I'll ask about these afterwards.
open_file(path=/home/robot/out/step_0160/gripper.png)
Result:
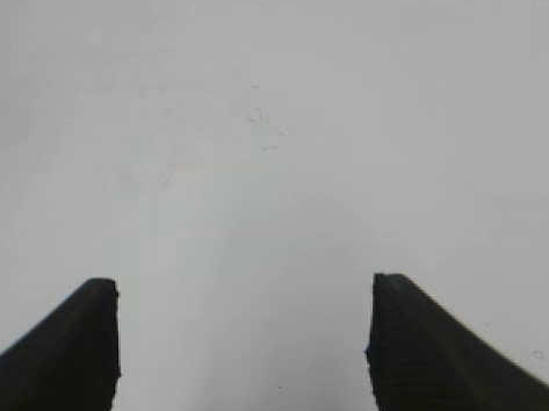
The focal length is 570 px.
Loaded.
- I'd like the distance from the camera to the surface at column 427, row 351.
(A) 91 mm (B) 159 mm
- A
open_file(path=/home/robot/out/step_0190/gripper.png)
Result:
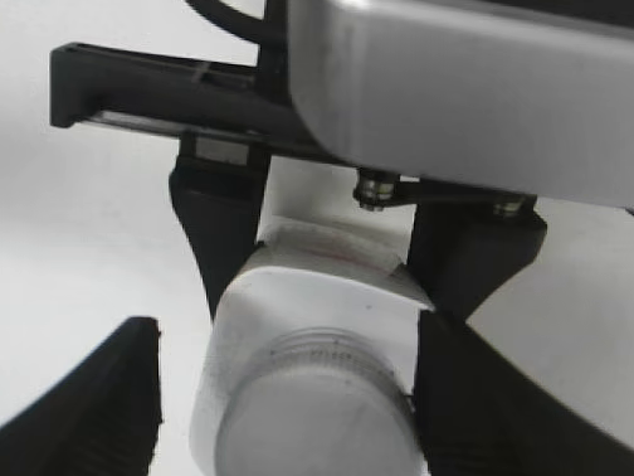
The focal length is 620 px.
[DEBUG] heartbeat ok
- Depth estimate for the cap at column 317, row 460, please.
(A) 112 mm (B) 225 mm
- A
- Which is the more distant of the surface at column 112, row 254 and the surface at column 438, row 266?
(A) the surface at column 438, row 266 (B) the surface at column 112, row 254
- B
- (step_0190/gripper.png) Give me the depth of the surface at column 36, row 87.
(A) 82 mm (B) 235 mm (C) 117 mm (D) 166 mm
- B
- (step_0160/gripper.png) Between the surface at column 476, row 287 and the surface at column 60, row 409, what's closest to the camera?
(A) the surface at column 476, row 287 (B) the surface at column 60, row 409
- B
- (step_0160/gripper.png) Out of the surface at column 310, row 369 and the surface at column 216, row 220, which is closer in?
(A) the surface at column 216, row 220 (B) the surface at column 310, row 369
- B
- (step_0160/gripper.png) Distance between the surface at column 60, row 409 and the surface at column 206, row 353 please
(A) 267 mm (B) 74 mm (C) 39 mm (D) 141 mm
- A
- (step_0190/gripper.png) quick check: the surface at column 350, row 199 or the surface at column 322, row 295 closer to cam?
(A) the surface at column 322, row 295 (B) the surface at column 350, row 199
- A
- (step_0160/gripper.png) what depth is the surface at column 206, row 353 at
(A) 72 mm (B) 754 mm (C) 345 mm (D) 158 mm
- C
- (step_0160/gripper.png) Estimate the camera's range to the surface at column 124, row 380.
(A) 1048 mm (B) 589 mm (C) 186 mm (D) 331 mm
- D
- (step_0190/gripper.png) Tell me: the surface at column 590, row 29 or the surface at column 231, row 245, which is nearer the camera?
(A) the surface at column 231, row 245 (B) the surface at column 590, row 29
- B
